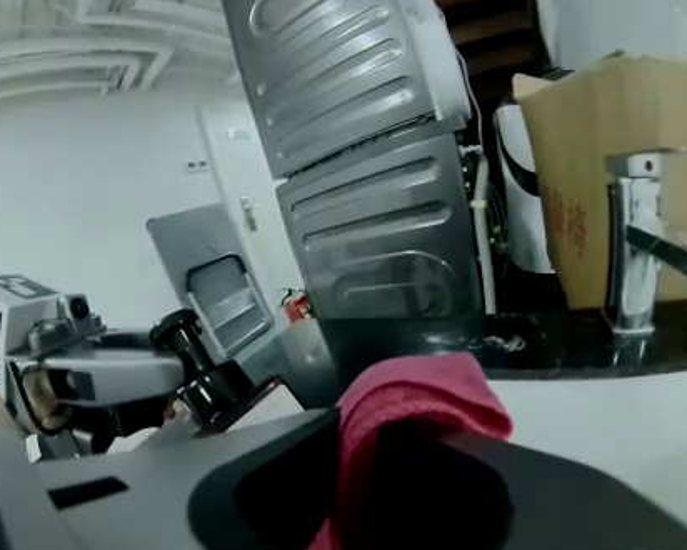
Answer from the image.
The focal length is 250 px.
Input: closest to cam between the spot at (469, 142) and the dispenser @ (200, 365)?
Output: dispenser @ (200, 365)
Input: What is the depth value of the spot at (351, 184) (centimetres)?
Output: 58.3
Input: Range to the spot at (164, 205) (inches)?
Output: 66.5
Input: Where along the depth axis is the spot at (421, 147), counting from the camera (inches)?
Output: 18.7
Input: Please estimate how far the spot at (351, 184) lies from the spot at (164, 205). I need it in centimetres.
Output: 179.4
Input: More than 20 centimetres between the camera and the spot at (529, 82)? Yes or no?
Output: yes
